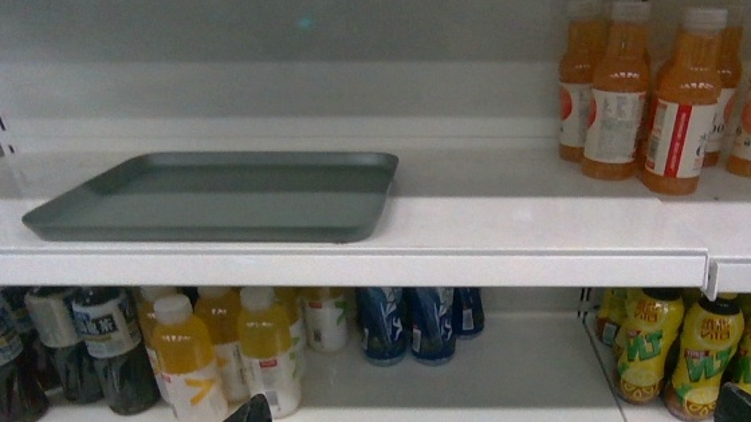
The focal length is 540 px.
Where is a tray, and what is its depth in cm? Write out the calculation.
Location: (124, 212)
Edge pixels: (56, 197), (385, 197)
Apparent span = 385 − 56 = 329 px
True span ≈ 34.5 cm
Distance = focal length × true span ÷ apparent span = 540 × 34.5 ÷ 329 = 56.6 cm
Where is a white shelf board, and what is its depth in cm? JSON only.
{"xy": [516, 419], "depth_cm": 71.7}
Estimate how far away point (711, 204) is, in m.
0.61
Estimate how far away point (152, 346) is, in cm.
65.3
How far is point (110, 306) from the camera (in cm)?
65.2
